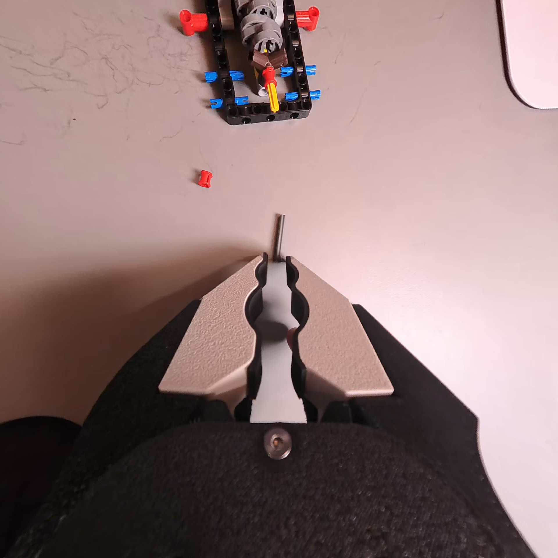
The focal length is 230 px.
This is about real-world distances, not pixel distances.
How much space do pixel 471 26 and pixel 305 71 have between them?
0.479 ft

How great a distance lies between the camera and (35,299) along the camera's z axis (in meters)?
0.136

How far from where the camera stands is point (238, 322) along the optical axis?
0.280 feet

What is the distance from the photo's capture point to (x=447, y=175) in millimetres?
176

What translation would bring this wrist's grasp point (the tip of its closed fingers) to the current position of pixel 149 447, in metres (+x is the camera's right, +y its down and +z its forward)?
(-0.027, 0.050, -0.104)

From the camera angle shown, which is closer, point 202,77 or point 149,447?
point 149,447

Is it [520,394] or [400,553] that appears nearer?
[400,553]

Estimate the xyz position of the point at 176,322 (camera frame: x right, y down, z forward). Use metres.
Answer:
(-0.037, 0.016, 0.085)

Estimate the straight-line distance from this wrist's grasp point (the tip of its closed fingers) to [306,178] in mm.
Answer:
58

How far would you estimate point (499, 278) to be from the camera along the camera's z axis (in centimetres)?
18.2

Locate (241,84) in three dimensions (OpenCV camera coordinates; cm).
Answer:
(-2.5, -12.8, 15.4)

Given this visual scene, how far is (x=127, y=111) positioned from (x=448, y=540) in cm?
21.6

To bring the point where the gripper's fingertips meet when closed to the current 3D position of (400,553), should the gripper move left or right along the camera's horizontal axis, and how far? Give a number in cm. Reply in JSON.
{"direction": "right", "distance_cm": 1.9}

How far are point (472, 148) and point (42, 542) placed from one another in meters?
0.276

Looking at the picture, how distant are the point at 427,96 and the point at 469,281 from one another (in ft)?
0.464

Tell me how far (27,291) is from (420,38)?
31.3 cm

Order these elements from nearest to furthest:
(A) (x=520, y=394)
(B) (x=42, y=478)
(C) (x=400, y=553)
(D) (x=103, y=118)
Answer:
(C) (x=400, y=553) < (B) (x=42, y=478) < (D) (x=103, y=118) < (A) (x=520, y=394)

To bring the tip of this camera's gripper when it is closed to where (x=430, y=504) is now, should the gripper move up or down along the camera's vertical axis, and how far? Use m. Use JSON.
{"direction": "down", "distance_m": 0.054}

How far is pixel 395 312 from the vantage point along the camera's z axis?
6.68 inches

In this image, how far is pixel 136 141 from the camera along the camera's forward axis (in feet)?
0.474

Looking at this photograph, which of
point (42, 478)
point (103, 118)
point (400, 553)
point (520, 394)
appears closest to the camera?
point (400, 553)

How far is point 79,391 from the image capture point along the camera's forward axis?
13.9 cm

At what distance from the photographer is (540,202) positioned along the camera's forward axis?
0.188 metres

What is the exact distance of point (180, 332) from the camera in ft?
0.266

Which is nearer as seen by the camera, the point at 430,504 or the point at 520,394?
the point at 430,504

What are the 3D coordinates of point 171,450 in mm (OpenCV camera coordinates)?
(-22, 35, 48)
